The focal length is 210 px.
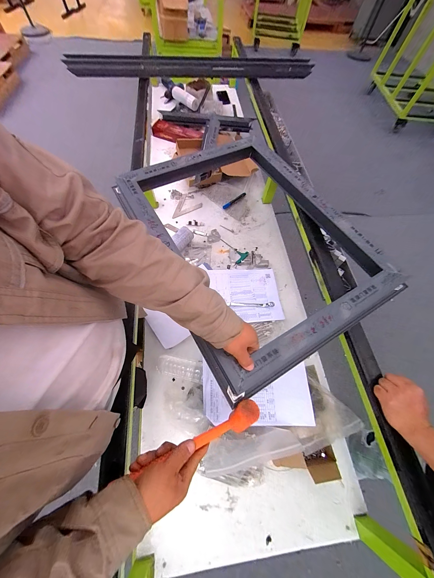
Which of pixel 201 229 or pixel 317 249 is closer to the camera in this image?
pixel 317 249

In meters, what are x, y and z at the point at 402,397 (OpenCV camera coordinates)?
(0.362, 0.212, 0.404)

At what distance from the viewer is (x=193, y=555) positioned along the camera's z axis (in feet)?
1.641

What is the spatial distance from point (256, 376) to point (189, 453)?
0.566 feet

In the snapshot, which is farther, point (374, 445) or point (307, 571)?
point (307, 571)

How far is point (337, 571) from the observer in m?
0.897

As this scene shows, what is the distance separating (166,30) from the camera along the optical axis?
5.533 ft

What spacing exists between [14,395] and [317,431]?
2.102 feet

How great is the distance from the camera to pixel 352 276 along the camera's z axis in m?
0.665

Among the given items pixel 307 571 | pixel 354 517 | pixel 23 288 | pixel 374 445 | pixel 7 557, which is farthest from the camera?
pixel 307 571

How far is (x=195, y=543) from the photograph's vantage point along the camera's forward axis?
0.510 meters

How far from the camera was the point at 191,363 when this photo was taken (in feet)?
2.202

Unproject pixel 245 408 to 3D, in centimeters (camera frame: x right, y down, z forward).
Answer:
(5.4, 22.8, 39.5)

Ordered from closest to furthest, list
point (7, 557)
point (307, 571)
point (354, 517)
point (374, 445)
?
point (7, 557), point (354, 517), point (374, 445), point (307, 571)

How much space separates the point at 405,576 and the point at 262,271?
0.782 meters

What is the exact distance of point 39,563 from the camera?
222 mm

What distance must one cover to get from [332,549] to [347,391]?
0.676 metres

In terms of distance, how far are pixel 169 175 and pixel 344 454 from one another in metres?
0.997

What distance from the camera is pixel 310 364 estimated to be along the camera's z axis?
71.2 centimetres

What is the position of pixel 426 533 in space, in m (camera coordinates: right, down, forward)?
(0.367, 0.429, 0.363)

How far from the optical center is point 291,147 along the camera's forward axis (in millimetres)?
1019

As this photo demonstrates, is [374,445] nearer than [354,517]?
No

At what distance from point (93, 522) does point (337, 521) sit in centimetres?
61.9
